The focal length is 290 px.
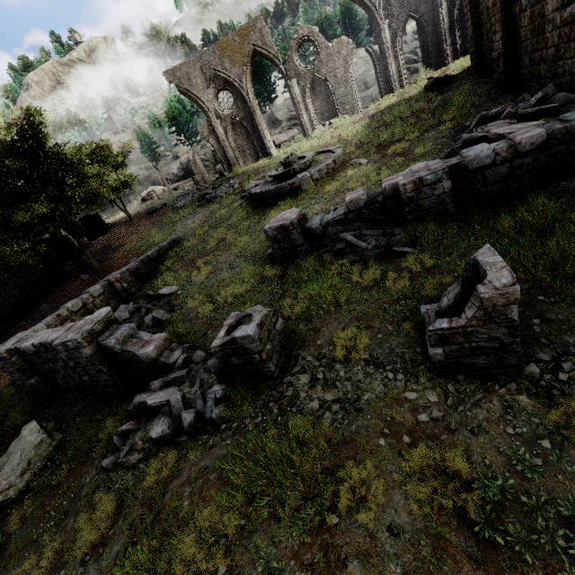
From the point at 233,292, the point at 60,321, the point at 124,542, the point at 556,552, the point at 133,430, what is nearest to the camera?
the point at 556,552

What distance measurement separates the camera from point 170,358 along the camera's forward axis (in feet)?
26.8

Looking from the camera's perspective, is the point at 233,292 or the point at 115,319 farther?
the point at 233,292

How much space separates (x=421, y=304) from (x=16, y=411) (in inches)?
574

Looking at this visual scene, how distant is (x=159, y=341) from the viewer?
8.27m

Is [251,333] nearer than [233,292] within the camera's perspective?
Yes

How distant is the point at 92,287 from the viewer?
13.5 metres

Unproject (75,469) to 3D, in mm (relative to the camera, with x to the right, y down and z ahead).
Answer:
(-5701, 4902, 7746)

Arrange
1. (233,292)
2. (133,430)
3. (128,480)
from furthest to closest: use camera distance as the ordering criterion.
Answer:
(233,292), (133,430), (128,480)

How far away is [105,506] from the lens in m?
5.62

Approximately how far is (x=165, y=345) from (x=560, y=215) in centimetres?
1048

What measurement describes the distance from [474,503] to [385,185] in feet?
25.4

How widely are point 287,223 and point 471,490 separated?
8.18 metres

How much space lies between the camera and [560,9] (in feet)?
30.1

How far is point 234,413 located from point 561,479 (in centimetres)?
543

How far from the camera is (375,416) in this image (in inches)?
205

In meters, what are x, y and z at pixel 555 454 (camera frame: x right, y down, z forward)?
(3.75, 2.33, 4.02)

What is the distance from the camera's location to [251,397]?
20.4 ft

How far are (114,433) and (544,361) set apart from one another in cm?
995

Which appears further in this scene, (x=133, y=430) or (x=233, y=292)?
(x=233, y=292)

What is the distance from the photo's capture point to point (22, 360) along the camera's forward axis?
414 inches

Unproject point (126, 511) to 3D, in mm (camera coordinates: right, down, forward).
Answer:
(-3050, 4240, 5438)

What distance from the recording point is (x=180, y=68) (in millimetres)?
25297
